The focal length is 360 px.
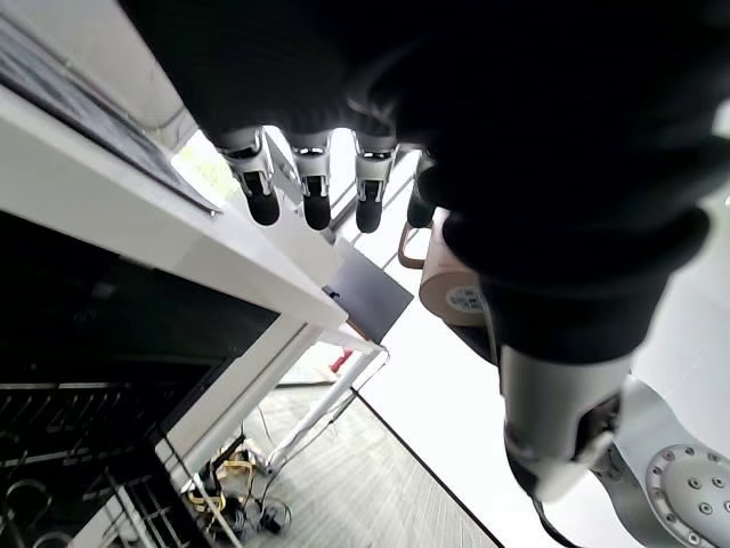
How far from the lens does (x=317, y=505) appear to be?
1365mm

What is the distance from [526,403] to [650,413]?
0.196m

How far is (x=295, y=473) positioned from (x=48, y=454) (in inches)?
47.61

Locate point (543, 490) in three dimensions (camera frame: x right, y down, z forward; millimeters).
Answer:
(70, 81, 148)

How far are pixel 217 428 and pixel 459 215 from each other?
67.1 centimetres

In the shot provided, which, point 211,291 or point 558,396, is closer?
point 558,396

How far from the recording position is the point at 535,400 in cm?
11.0

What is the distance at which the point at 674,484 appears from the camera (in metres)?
0.225

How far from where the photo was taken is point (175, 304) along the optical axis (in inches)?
13.63

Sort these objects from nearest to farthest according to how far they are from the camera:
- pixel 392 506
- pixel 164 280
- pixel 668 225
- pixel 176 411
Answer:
pixel 668 225, pixel 164 280, pixel 176 411, pixel 392 506

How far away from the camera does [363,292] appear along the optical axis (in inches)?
49.41

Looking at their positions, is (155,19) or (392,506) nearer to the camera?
(155,19)

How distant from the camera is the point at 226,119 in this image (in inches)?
3.84

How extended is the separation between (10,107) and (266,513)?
1264mm

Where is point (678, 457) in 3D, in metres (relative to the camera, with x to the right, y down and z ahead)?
(0.197, 0.105, 0.230)

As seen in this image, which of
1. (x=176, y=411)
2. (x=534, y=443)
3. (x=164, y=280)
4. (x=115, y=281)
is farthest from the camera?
(x=176, y=411)

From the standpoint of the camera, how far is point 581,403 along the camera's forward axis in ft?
0.345

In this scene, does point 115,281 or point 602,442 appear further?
point 115,281

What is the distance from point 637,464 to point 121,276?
394 mm

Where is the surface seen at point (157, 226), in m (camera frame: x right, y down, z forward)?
(-0.140, -0.044, 0.232)

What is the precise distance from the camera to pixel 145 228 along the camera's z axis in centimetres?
22.6

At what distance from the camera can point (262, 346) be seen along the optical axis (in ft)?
1.778

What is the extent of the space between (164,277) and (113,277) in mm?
40
